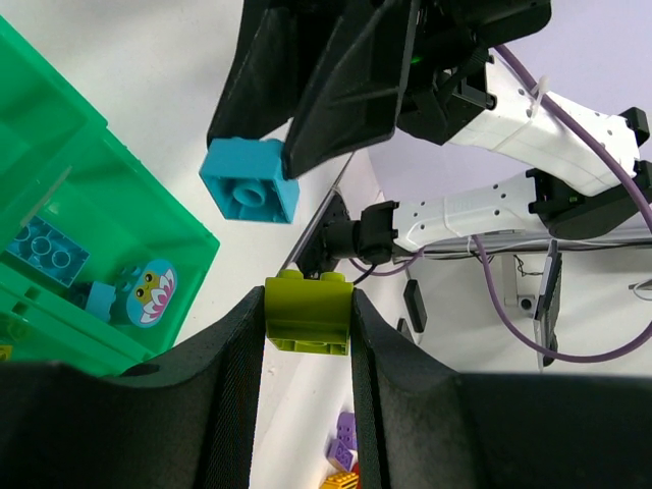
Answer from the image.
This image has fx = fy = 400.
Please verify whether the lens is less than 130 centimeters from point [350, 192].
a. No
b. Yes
b
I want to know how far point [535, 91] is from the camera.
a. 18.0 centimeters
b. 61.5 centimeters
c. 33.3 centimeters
c
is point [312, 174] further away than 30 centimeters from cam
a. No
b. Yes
b
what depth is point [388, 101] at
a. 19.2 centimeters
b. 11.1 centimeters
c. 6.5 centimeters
a
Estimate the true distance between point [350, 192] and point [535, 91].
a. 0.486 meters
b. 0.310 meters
a
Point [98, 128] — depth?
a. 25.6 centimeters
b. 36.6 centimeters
a
